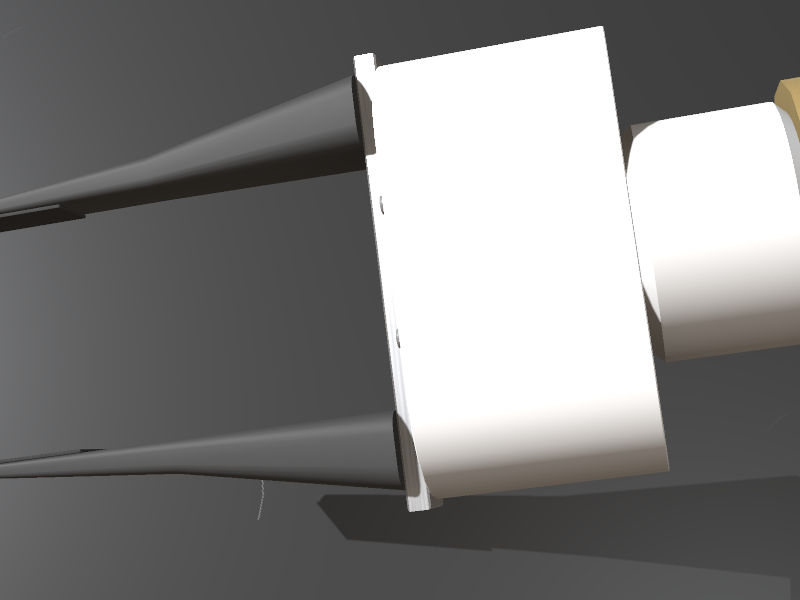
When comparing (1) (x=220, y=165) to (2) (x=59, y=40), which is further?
(2) (x=59, y=40)

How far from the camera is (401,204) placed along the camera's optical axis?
1.032ft

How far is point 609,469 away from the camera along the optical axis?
312 millimetres

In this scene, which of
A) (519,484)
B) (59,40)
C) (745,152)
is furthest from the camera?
(59,40)

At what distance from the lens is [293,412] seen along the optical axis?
1.586 feet

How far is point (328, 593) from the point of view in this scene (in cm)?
46.1

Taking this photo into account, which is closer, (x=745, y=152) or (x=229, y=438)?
(x=745, y=152)

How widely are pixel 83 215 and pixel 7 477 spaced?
0.076m

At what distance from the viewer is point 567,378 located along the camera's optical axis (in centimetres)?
30.2

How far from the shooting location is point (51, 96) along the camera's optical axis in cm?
52.1

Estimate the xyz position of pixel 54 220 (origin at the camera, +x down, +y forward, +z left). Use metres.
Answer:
(-0.023, 0.365, 0.098)

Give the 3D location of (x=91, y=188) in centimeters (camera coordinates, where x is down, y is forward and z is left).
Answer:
(-3.0, 34.8, 8.4)

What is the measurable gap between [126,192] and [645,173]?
140mm

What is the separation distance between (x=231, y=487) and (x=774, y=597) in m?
0.206

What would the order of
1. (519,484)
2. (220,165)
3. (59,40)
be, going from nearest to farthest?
(519,484), (220,165), (59,40)

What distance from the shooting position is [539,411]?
0.303 metres

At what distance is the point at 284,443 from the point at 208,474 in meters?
0.023

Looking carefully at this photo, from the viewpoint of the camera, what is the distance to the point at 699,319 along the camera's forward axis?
0.302m

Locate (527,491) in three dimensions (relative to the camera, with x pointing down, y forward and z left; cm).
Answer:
(7.2, 48.2, -4.8)

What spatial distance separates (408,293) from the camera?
0.312 m

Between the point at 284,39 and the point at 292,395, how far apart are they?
0.157 metres

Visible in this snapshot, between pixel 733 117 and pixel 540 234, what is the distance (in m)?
0.054
